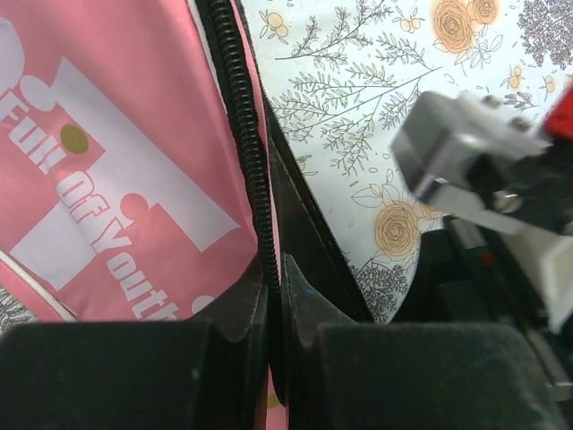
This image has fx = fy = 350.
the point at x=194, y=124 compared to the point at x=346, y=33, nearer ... point at x=194, y=124
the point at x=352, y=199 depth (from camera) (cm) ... 24.1
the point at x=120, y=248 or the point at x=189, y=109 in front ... point at x=189, y=109
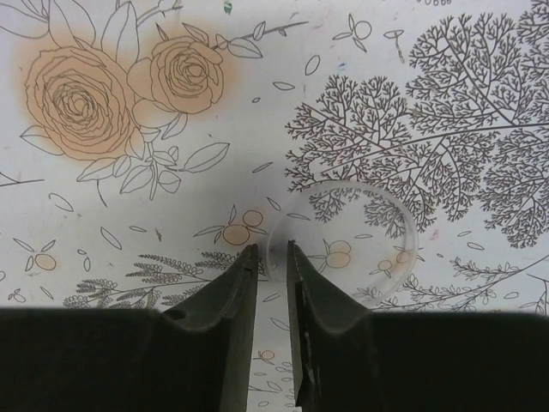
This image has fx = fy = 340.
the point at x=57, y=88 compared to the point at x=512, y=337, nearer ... point at x=512, y=337
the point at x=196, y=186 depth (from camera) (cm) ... 13.8
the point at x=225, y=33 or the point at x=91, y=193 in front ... point at x=225, y=33
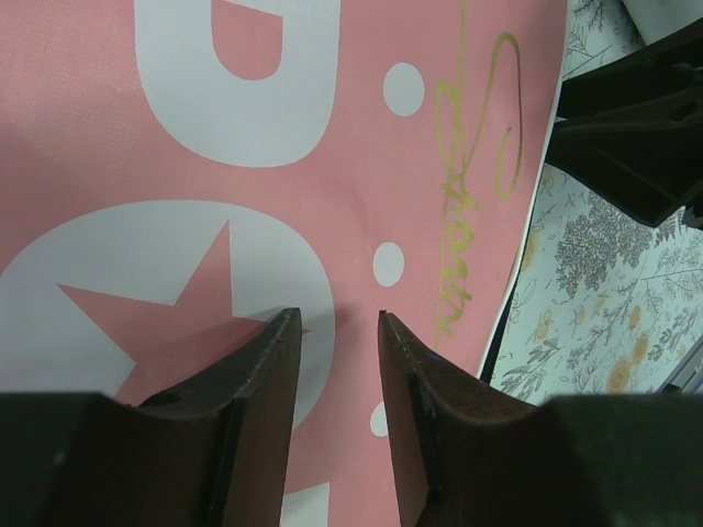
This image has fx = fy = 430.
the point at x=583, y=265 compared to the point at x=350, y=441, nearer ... point at x=350, y=441
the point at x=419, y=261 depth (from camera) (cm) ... 17.8
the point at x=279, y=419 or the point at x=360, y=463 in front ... point at x=279, y=419
